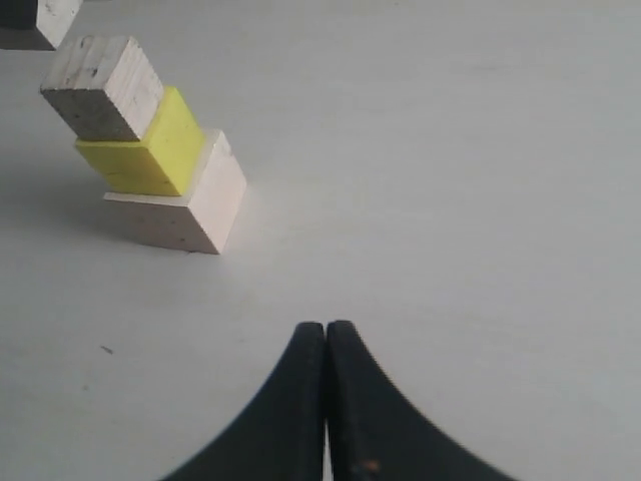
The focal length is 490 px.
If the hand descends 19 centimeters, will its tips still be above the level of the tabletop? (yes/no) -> Yes
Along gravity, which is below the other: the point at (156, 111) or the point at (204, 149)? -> The point at (204, 149)
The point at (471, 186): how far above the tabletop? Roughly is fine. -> 0 centimeters
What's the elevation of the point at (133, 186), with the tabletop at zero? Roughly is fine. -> 9 centimeters
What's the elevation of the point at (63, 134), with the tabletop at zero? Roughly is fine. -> 0 centimeters
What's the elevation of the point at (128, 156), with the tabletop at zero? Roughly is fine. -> 13 centimeters
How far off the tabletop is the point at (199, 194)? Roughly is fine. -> 7 centimeters
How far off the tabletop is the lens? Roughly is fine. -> 37 centimeters
